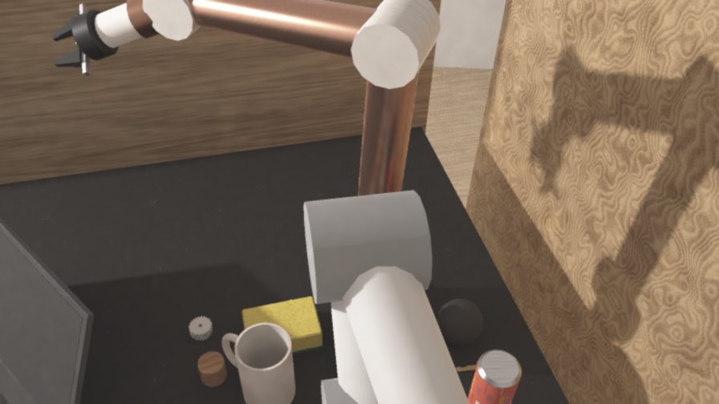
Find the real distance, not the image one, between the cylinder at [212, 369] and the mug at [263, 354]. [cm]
around 7 cm

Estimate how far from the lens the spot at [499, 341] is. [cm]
around 95 cm

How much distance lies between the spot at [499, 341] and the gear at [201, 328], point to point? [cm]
around 45 cm

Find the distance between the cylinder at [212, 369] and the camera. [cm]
around 87 cm

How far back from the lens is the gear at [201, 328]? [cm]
around 94 cm

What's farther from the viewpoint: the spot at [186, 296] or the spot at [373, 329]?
the spot at [186, 296]

